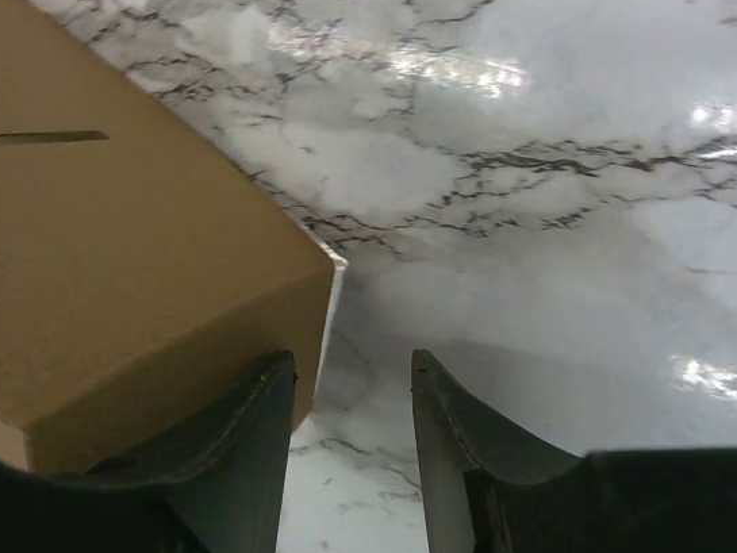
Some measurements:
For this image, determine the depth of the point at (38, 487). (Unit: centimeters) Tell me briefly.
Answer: Approximately 4.0 centimetres.
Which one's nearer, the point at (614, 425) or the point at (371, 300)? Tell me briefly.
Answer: Going with the point at (614, 425).
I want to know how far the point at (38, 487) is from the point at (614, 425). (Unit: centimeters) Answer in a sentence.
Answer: They're about 14.2 centimetres apart.
